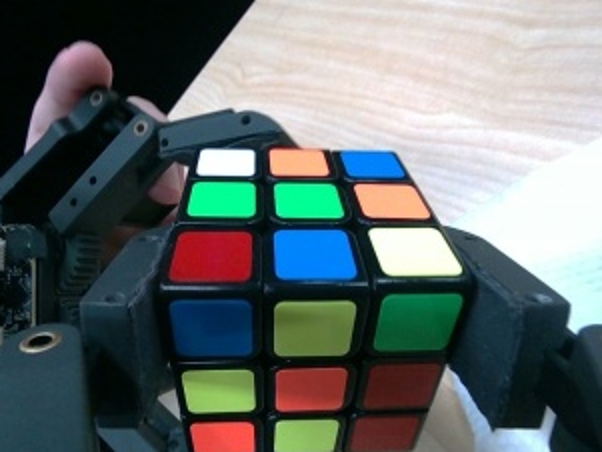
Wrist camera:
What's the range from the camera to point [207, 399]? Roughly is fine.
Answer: 8 centimetres.
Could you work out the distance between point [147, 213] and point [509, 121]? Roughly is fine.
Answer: I'd say 18 centimetres.
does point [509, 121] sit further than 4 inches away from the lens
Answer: Yes
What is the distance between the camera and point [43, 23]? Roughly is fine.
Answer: Its depth is about 83 centimetres.
